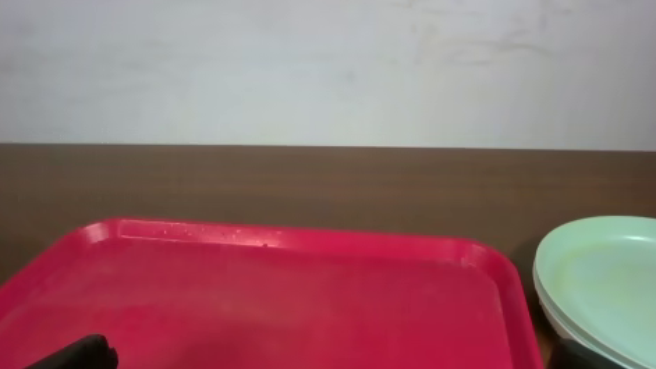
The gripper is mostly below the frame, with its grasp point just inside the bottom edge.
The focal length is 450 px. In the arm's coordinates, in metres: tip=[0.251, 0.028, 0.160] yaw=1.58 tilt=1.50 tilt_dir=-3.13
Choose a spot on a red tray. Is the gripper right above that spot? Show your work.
Red tray: at (305, 337)
Where the gripper would land: below the image
Offset right in the image ≈ -0.026 m
Offset up in the image ≈ 0.171 m
Image right, in the arm's axes = (cos(yaw), sin(yaw)) = (cos(1.58), sin(1.58)) = (-0.009, 1.000)
Image up, in the arm's axes = (-sin(yaw), cos(yaw)) = (-1.000, -0.009)
Move = offset right * image right + offset up * image up = -0.026 * (-0.009, 1.000) + 0.171 * (-1.000, -0.009) = (-0.171, -0.028) m
Goal = tip + move = (0.251, 0.028) + (-0.171, -0.028) = (0.080, 0.000) m
Distance to move = sqrt((-0.171)^2 + (-0.028)^2) = 0.173 m
Lined up (within 0.02 m)? 0.173 >= 0.02, so no
